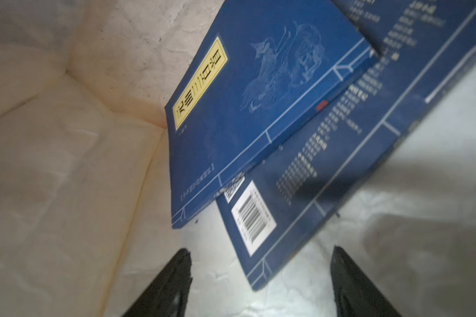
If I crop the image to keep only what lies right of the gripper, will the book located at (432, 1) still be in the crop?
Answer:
yes
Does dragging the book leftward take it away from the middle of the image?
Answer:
no
